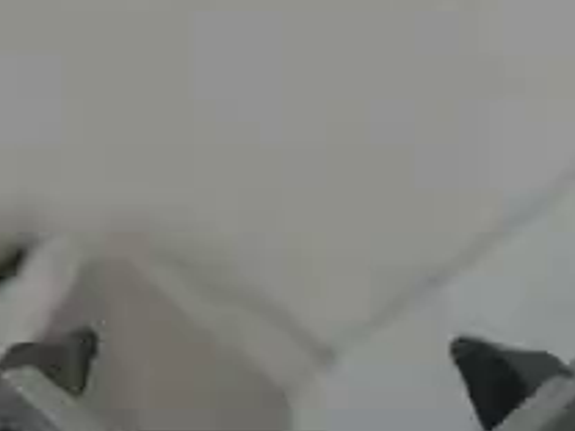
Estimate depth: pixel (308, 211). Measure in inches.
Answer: 27.7 in.
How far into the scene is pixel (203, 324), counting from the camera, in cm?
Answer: 73.6 cm.
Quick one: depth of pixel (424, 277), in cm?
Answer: 71.3 cm.
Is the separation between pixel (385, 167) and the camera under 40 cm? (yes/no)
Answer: No.
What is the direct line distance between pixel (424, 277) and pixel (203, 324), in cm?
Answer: 17.8 cm.
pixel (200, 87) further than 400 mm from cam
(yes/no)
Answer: Yes.
